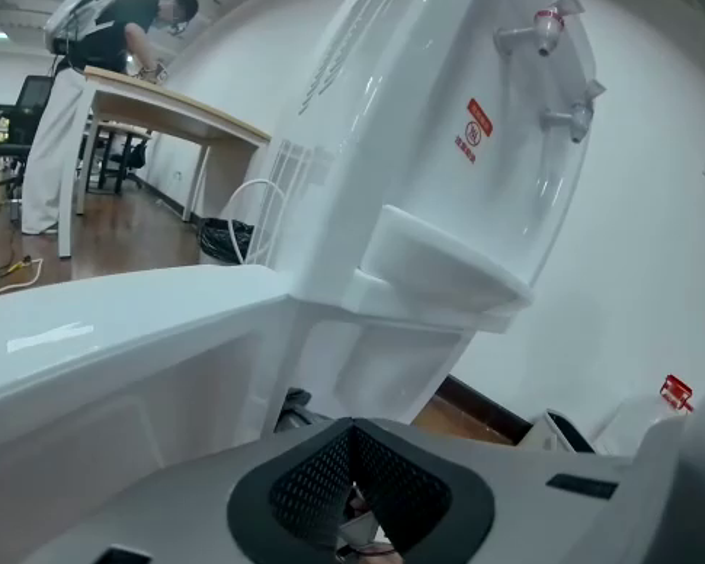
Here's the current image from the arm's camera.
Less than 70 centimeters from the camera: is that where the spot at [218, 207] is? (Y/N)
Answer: N.
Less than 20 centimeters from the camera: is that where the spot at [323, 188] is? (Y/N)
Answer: Y.
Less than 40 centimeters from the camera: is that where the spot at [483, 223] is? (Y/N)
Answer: Y.
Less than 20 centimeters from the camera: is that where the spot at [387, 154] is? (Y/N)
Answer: Y.
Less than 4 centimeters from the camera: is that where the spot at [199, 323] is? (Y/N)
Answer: N.
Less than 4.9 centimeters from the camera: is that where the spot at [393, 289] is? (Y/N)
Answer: N.
